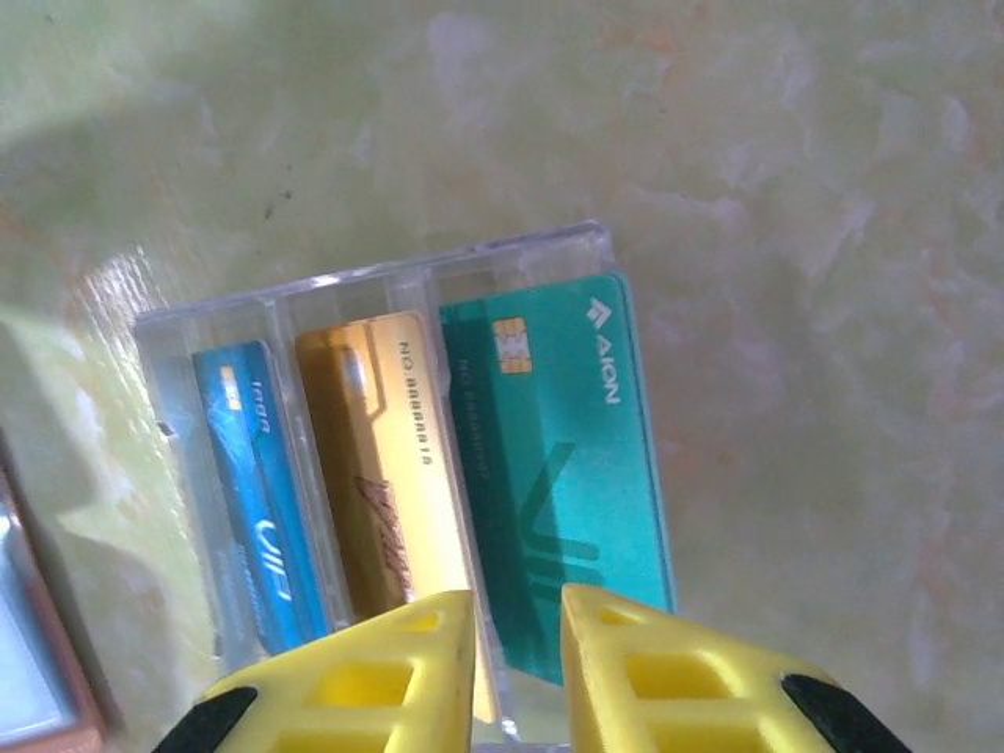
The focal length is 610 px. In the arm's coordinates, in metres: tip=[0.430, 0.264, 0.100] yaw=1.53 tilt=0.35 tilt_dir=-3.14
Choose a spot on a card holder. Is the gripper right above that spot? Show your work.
Card holder: pixel (40, 661)
Where the gripper would land: (519, 537)
Gap right in the image ≈ -0.144 m
Gap up in the image ≈ -0.050 m
Image right, in the arm's axes = (cos(yaw), sin(yaw)) = (cos(1.53), sin(1.53)) = (0.041, 0.999)
Image up, in the arm's axes = (-sin(yaw), cos(yaw)) = (-0.999, 0.041)
Move = gap right × image right + gap up × image up = -0.144 × (0.041, 0.999) + (-0.050) × (-0.999, 0.041) = (0.044, -0.146) m
Target = tip + move = (0.430, 0.264) + (0.044, -0.146) = (0.474, 0.118) m
Length of the move = √(0.044² + (-0.146)²) = 0.152 m
Lined up (within 0.02 m)? 0.152 ≥ 0.02, so no
